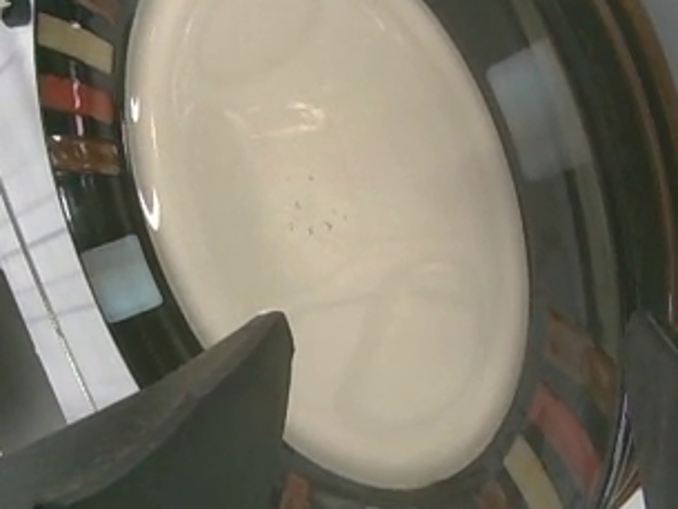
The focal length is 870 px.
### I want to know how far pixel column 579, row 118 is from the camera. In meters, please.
0.15 meters

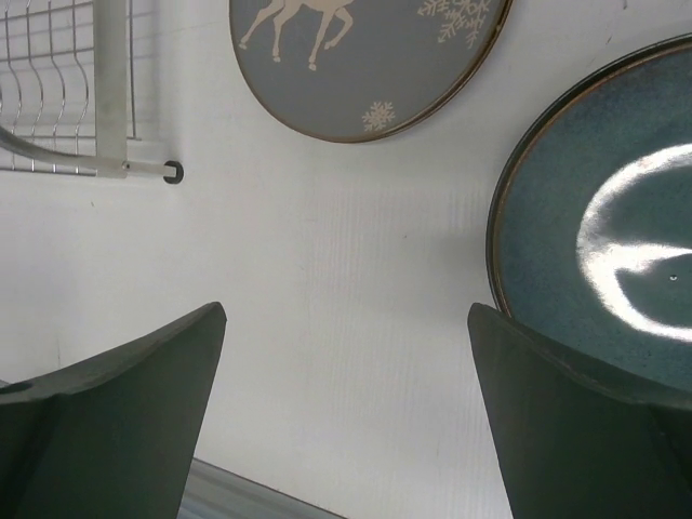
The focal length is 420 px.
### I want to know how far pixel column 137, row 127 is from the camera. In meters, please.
0.45 meters

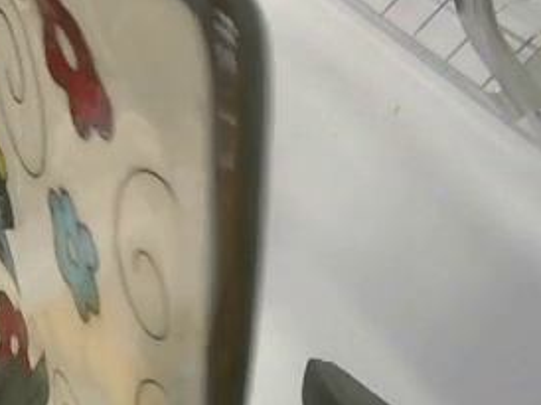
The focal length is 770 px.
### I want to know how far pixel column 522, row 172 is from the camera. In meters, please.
0.49 meters

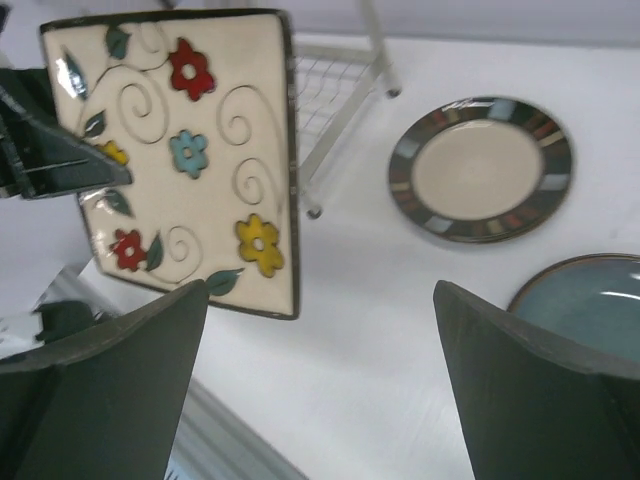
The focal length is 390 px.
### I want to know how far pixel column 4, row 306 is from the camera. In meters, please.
0.77 meters

